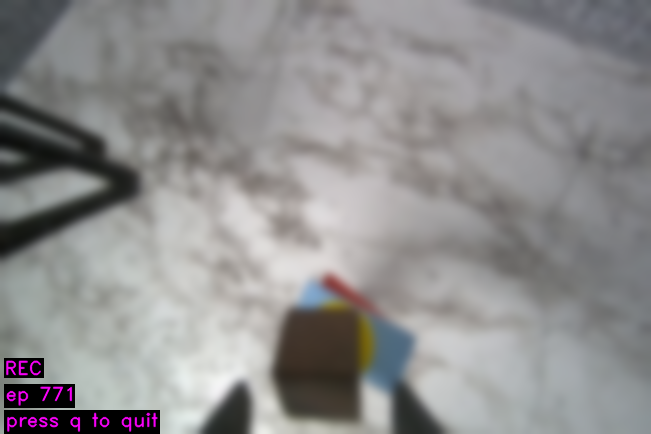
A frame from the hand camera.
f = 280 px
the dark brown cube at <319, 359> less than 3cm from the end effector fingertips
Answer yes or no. yes
